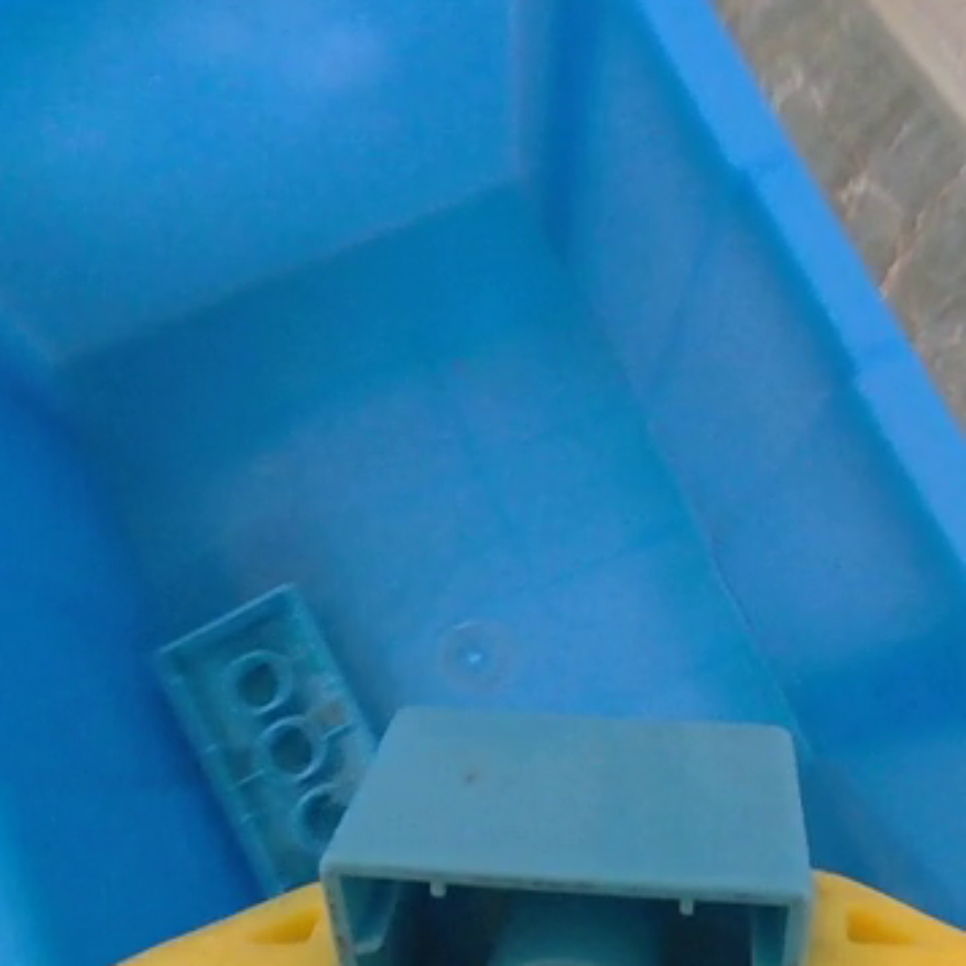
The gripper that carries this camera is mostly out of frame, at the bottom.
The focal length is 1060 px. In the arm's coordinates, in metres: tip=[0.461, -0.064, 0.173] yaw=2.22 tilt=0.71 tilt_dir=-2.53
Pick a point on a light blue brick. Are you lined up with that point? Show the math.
Light blue brick: pixel (569, 832)
Where the gripper would land, going straight down: (597, 935)
Error right in the picture ≈ -0.002 m
Error up in the picture ≈ 0.009 m
Picture right, in the arm's axes = (cos(yaw), sin(yaw)) = (cos(2.22), sin(2.22)) = (-0.605, 0.797)
Picture up, in the arm's axes = (-sin(yaw), cos(yaw)) = (-0.797, -0.605)
Move = error right × picture right + error up × picture up = -0.002 × (-0.605, 0.797) + 0.009 × (-0.797, -0.605) = (-0.006, -0.007) m
Goal = tip + move = (0.461, -0.064) + (-0.006, -0.007) = (0.455, -0.071) m
Length of the move = √((-0.006)² + (-0.007)²) = 0.009 m
Lined up (within 0.02 m)? 0.009 < 0.02, so yes
